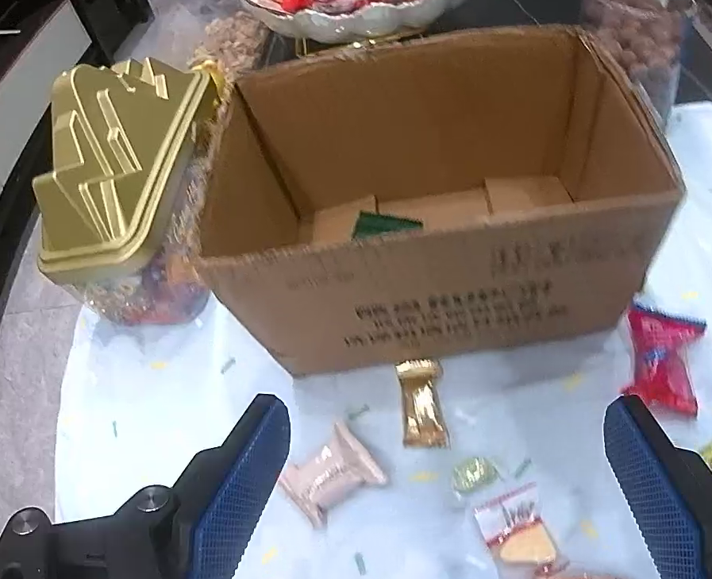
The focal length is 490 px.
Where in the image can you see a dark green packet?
(383, 225)

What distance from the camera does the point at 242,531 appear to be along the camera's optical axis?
0.090m

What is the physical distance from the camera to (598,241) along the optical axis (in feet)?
0.678

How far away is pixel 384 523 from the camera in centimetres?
28.5

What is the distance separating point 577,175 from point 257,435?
0.321 metres

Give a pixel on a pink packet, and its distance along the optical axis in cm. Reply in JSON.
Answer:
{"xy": [334, 472], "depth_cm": 28.5}

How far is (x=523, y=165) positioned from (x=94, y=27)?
167.9cm

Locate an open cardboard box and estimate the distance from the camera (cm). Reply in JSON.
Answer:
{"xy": [453, 305], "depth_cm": 25.5}

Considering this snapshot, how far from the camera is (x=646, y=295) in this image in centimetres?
31.2

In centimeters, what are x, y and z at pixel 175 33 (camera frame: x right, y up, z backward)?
(-20.7, 26.8, -45.2)

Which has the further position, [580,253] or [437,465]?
[437,465]

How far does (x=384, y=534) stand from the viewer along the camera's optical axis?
28.2 centimetres

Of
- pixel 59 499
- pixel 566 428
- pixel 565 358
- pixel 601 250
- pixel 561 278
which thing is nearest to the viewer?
pixel 601 250

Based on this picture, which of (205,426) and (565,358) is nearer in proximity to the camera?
(565,358)

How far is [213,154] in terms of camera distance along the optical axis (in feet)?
0.845

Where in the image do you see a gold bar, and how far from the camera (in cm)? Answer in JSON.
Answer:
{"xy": [423, 412], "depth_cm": 30.8}

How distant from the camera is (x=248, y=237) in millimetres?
296

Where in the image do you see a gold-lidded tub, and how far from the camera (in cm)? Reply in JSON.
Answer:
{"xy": [120, 162], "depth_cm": 32.6}

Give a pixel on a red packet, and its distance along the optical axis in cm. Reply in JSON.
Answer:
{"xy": [663, 360], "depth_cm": 26.0}

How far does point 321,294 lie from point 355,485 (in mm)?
130

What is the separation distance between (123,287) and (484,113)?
29.5 cm

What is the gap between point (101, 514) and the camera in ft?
1.076

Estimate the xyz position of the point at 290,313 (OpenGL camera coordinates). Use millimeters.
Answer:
(-35, -13, -257)
